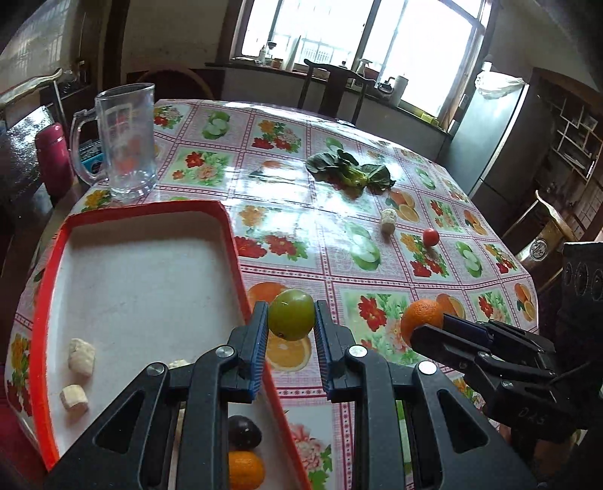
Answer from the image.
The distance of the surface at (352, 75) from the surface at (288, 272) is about 57.9 inches.
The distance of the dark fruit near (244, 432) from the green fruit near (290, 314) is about 3.7 inches.
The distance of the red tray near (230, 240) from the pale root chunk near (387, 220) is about 9.2 inches.
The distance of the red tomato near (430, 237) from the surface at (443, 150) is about 66.5 inches.
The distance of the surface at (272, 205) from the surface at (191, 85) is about 59.9 inches.
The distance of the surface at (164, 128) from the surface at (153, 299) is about 13.1 inches.
